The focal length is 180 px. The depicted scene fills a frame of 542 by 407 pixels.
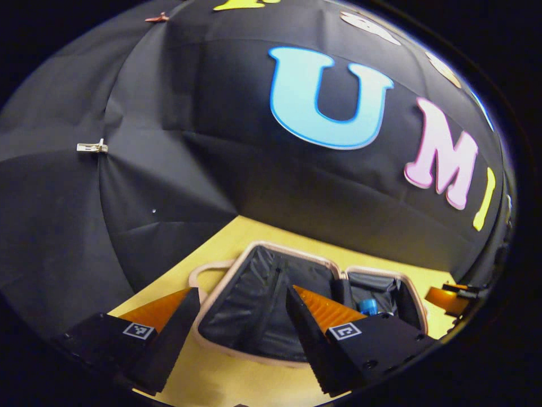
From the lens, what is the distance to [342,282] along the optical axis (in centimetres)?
33.6

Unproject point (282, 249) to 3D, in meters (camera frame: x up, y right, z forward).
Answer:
(-0.123, 0.028, 0.427)

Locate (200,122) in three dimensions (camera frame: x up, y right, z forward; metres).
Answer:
(0.267, -0.195, 0.447)

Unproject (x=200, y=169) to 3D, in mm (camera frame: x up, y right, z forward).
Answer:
(124, -219, 537)

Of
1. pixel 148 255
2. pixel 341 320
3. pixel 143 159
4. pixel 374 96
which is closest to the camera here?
pixel 341 320

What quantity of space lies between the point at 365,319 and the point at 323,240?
22.17 inches

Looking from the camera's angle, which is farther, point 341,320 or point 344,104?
point 344,104

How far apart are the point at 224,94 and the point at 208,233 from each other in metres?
0.541

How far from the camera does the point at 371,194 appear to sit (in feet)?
1.482

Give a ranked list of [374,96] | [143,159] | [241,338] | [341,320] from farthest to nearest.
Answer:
1. [143,159]
2. [374,96]
3. [241,338]
4. [341,320]

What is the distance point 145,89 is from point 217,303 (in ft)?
2.033

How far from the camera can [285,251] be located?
0.425 meters

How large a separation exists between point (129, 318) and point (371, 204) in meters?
0.560

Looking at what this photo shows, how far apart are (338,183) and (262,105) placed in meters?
0.296

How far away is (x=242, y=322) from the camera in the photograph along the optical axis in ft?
0.740

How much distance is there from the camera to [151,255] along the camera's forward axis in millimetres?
498

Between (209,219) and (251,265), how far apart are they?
34.6 cm

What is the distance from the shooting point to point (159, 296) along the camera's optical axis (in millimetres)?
258

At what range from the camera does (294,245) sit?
57.4 centimetres

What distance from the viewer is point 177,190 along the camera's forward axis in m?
0.530

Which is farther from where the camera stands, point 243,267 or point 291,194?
point 291,194

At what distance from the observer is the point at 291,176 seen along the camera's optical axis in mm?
492

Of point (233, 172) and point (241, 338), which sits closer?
point (241, 338)
